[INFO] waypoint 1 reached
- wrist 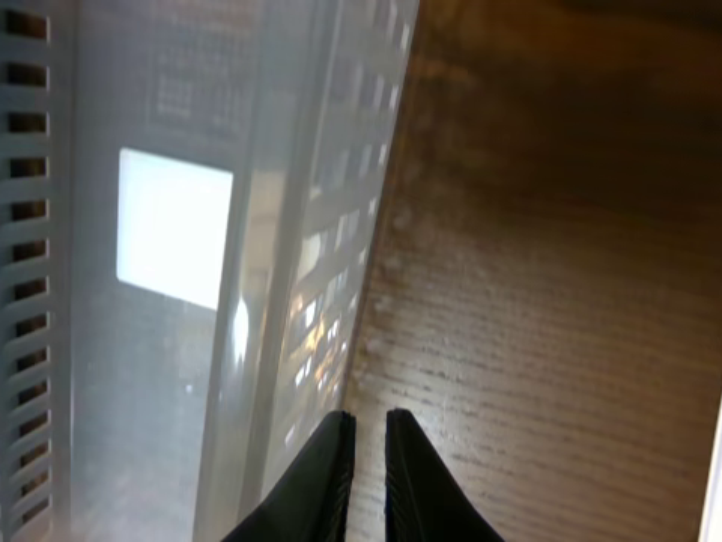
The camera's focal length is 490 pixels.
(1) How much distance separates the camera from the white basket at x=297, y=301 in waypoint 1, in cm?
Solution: 15.1
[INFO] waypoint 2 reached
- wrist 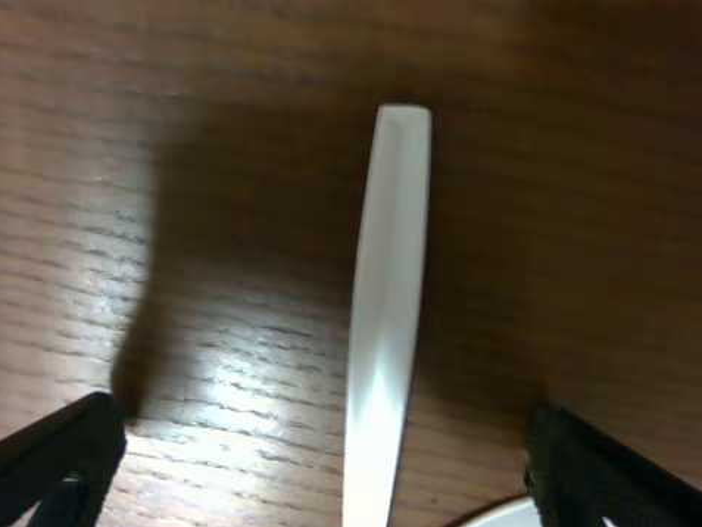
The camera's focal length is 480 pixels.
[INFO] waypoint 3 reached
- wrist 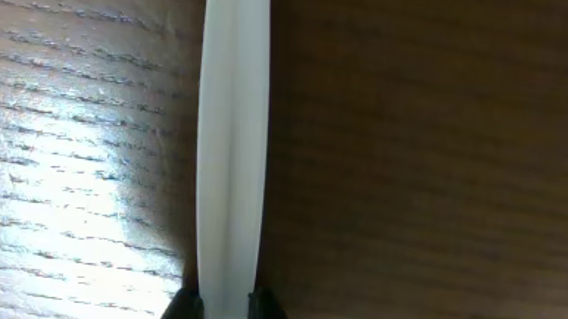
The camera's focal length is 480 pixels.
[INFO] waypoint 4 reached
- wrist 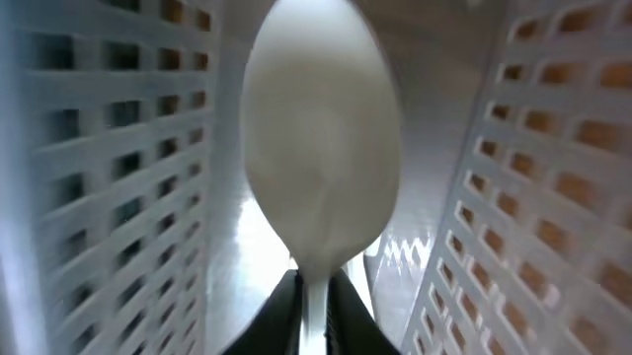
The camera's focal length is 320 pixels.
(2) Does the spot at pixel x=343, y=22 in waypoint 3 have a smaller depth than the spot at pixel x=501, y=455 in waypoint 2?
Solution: Yes.
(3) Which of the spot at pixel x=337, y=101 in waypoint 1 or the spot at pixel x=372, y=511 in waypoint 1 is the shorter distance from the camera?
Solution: spot at pixel x=337, y=101 in waypoint 1
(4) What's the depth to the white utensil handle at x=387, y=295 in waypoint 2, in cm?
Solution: 8.9
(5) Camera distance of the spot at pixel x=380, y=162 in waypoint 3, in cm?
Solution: 8.6
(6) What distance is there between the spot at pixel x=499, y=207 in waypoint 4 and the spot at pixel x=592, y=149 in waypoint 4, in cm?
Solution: 3.6
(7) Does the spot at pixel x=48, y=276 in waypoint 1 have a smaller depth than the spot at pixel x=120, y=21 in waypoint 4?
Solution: No.
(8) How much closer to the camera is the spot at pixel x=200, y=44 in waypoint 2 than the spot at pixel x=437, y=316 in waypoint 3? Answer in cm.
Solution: 2.5
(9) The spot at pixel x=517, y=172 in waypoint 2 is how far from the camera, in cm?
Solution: 8.2
